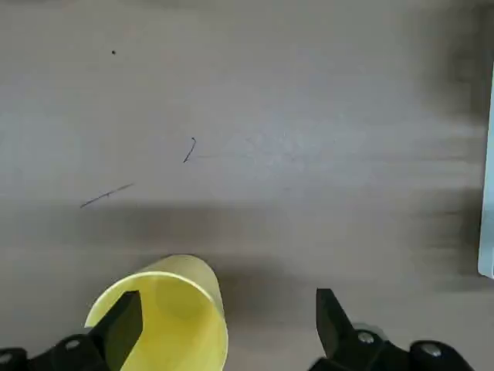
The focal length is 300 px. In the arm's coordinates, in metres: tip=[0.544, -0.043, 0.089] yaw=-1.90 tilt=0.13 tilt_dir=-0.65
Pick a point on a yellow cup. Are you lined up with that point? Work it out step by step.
Yellow cup: pixel (184, 336)
Where the gripper would land: (233, 256)
Error right in the picture ≈ -0.036 m
Error up in the picture ≈ -0.053 m
Picture right, in the arm's axes = (cos(yaw), sin(yaw)) = (cos(-1.90), sin(-1.90)) = (-0.323, -0.946)
Picture up, in the arm's axes = (-sin(yaw), cos(yaw)) = (0.946, -0.323)
Move = error right × picture right + error up × picture up = -0.036 × (-0.323, -0.946) + (-0.053) × (0.946, -0.323) = (-0.039, 0.051) m
New position = tip + move = (0.544, -0.043) + (-0.039, 0.051) = (0.505, 0.008) m
Distance to move = √((-0.039)² + 0.051²) = 0.064 m
Lined up (within 0.02 m)? 0.064 ≥ 0.02, so no
